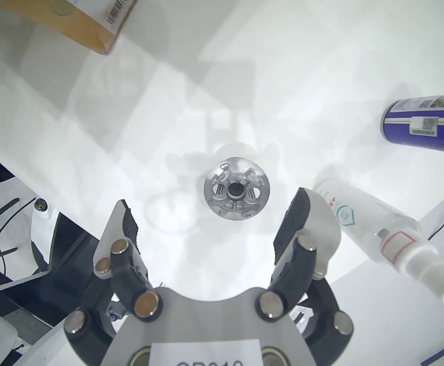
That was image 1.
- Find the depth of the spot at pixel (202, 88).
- about 16.8 centimeters
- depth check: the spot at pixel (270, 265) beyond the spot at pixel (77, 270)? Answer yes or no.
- no
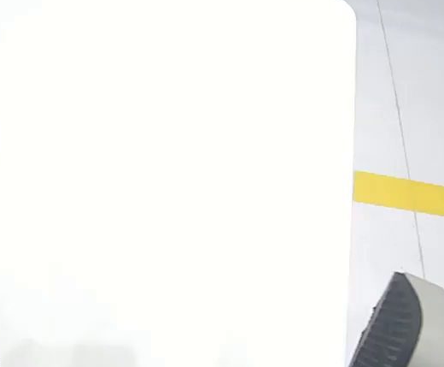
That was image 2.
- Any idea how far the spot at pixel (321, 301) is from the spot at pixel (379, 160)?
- about 98.9 centimeters
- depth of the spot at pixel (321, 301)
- about 22.9 centimeters
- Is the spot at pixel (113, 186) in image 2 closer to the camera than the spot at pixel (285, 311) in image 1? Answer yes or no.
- no
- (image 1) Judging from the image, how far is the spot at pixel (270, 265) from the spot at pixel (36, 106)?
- about 37.2 centimeters
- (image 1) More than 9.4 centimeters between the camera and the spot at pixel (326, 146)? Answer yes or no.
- yes
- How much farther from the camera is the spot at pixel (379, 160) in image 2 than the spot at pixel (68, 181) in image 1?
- 91.9 centimeters
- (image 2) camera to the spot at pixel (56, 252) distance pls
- about 22.0 centimeters
